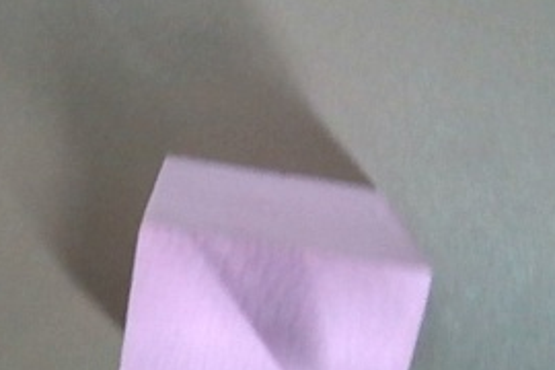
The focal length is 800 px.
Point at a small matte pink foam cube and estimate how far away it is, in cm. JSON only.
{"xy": [280, 284], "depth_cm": 16.4}
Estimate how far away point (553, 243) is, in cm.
22.0
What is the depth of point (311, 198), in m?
0.203
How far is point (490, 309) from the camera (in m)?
0.226
